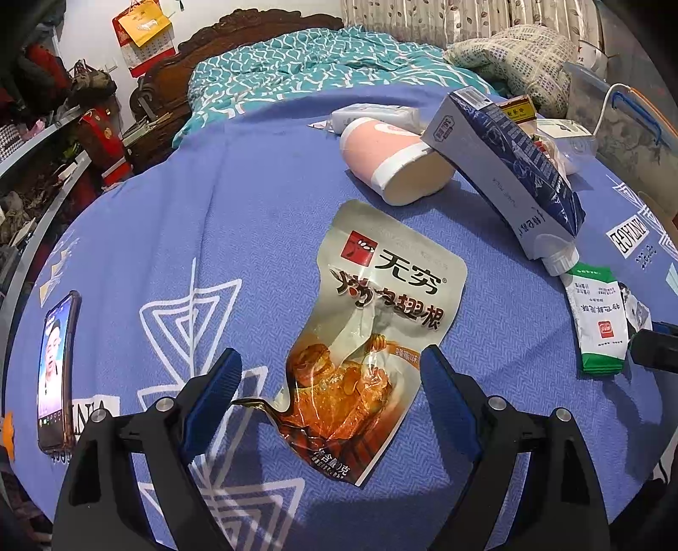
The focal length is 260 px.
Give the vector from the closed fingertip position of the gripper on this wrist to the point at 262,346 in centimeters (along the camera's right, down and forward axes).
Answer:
(-3.9, -0.1, 0.6)

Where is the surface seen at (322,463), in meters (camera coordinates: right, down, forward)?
(-0.005, 0.081, 0.098)

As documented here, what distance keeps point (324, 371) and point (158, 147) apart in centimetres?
181.0

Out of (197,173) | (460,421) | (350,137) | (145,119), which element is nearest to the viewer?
(460,421)

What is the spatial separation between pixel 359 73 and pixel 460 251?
903mm

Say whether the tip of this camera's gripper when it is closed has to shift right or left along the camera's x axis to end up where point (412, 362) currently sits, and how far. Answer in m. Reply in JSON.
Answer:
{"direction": "right", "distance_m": 0.040}

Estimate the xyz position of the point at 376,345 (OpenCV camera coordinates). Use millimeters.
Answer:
(21, 30, 125)

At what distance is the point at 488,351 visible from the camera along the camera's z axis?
0.12 meters

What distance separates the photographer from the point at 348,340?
0.12 metres

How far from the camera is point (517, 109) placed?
0.525 ft

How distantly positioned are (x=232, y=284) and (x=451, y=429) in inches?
5.92

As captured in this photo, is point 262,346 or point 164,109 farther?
point 164,109

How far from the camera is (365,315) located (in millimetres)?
127

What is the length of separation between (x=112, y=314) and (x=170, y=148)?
1.64 metres

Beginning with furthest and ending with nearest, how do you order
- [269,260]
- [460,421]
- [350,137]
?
1. [350,137]
2. [269,260]
3. [460,421]

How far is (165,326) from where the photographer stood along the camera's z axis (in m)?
0.15

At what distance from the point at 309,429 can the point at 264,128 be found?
0.41m

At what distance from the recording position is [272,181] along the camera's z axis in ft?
0.78

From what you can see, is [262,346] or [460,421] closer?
[460,421]

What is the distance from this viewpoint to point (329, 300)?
12.8cm

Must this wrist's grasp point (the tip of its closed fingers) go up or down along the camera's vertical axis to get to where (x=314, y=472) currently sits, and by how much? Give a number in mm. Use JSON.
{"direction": "down", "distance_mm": 51}

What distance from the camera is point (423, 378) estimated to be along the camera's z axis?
0.10 m

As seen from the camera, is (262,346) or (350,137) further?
(350,137)

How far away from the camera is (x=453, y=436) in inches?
2.78

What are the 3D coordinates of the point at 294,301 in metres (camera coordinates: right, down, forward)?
(-0.023, 0.010, 0.152)

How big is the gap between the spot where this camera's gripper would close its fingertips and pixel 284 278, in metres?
0.06

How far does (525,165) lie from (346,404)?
0.16 meters
